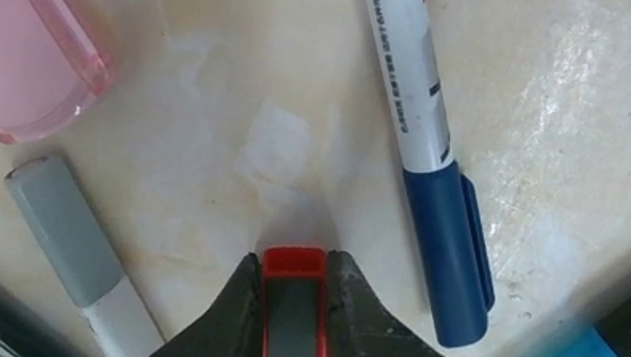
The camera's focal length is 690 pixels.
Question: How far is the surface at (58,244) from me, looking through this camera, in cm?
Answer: 13.9 centimeters.

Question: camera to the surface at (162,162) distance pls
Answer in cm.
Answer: 14.2 centimeters.

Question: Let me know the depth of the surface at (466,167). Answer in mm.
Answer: 144 millimeters.

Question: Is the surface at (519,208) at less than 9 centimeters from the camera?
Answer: No.

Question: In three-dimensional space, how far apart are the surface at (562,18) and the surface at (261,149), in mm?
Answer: 64 millimeters.

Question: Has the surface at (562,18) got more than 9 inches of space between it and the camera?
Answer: No.

